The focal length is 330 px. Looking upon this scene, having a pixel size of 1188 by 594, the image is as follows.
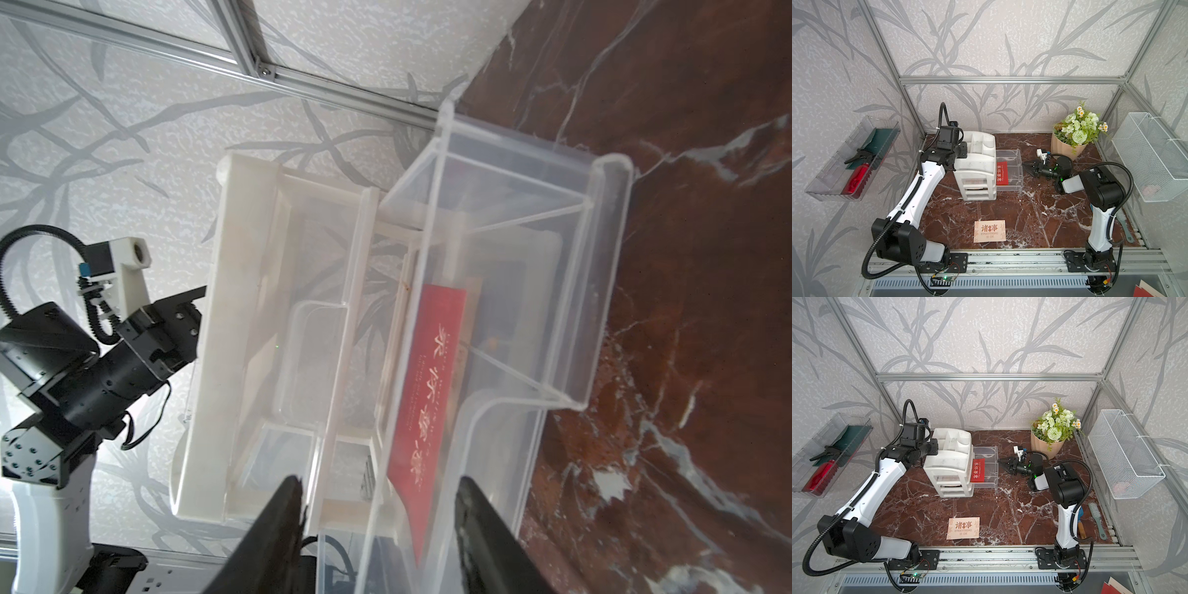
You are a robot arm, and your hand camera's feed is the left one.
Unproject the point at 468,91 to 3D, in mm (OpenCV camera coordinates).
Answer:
(110, -301, 535)

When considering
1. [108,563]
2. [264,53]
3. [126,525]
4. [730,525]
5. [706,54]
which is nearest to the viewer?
[730,525]

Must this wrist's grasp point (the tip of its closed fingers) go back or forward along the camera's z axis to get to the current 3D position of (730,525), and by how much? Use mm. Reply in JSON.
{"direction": "forward", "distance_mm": 31}

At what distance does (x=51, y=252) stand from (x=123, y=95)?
1.092 feet

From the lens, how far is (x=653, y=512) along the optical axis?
151mm

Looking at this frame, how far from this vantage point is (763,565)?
11.6 centimetres

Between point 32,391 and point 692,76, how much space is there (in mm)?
553

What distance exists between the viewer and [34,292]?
2.098 feet

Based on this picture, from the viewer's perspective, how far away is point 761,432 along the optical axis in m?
0.123

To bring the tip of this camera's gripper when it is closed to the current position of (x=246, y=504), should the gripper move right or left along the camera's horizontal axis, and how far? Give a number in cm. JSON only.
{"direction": "left", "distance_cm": 9.8}

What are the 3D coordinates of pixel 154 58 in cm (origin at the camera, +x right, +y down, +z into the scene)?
(-48.3, -44.4, 63.9)

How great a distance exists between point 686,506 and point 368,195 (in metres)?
0.211

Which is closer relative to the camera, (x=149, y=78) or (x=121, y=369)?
(x=121, y=369)

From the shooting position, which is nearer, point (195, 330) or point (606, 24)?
point (606, 24)

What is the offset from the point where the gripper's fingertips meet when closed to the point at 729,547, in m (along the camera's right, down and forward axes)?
(0.122, 0.031, 0.030)

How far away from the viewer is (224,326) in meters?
0.206

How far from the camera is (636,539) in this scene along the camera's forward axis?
156 mm

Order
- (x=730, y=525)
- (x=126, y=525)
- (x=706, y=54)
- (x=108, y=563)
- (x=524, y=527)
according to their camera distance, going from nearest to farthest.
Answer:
(x=730, y=525) < (x=706, y=54) < (x=524, y=527) < (x=108, y=563) < (x=126, y=525)

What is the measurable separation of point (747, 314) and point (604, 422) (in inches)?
3.06

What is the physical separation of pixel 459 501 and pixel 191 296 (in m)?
0.347

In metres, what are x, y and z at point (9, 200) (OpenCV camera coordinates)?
(-0.774, -0.182, 0.616)

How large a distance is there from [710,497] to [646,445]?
0.028 meters

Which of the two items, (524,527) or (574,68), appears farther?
(574,68)

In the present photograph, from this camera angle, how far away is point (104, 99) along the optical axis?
2.067 feet

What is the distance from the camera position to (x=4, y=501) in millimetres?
663

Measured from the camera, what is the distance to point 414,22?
0.487 metres

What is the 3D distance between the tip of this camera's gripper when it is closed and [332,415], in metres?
0.137
